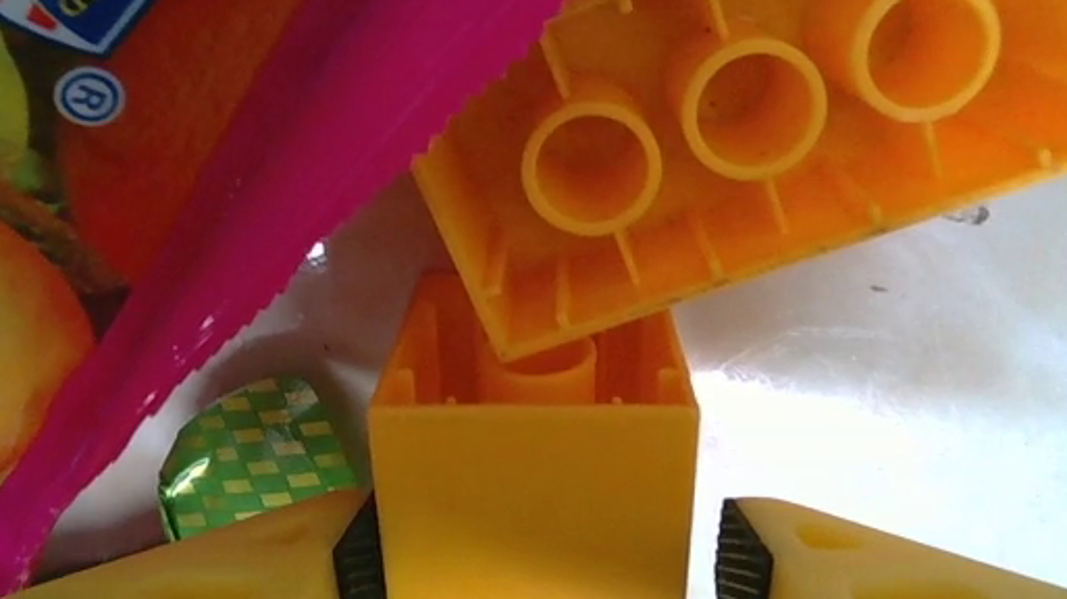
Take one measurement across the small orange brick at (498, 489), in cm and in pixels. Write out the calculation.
Actual span ≈ 3.1 cm
Edges: (373, 481), (690, 503)
Span in the image = sqrt((690 - 373)^2 + (503 - 481)^2) = 318 px
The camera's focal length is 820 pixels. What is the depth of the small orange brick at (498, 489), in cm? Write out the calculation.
Depth = focal length * actual span / span in the image = 820 * 3.1 / 318 = 8.0 cm
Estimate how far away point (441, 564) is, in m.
0.082
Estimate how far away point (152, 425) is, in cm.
10.9
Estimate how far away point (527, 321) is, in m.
0.083
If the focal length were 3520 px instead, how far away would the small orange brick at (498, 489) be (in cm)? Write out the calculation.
Depth = focal length * actual span / span in the image = 3520 * 3.1 / 318 = 34.3 cm
